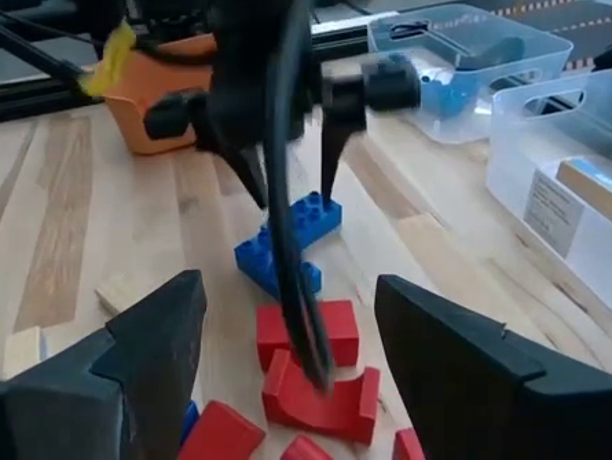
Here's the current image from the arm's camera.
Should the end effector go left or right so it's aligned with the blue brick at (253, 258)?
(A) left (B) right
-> (A) left
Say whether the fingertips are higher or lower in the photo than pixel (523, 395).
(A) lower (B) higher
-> (B) higher
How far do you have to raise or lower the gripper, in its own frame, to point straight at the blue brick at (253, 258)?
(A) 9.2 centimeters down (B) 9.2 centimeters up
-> (A) 9.2 centimeters down
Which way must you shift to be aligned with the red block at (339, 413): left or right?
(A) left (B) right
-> (B) right
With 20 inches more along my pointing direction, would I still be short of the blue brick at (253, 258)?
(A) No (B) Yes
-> (A) No
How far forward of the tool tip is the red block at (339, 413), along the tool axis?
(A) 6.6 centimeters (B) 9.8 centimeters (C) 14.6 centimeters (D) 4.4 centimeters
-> (B) 9.8 centimeters
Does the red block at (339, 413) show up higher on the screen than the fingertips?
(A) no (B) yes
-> (A) no
